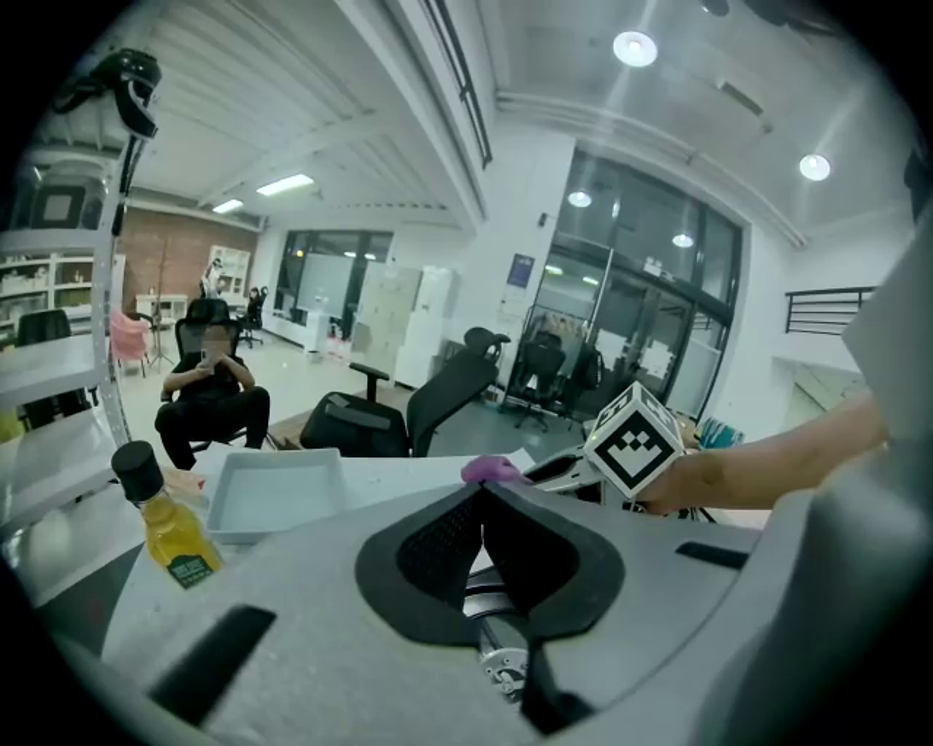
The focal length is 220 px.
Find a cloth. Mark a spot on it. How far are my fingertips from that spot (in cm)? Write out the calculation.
Where the fingertips would meet: at (491, 475), depth ≈ 11.0 cm
Cloth: at (493, 468), depth ≈ 25.7 cm
Ahead = object depth - fingertip depth = 25.7 - 11.0 = 14.7 cm
Right of the fingertips ≈ 1.3 cm
Down from the fingertips ≈ 6.2 cm
Total distance = √(ahead² + right² + down²) = √(14.7² + 1.3² + 6.2²) = 16.0 cm
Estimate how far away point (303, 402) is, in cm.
204.5
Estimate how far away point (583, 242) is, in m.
2.802
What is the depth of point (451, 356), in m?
3.225
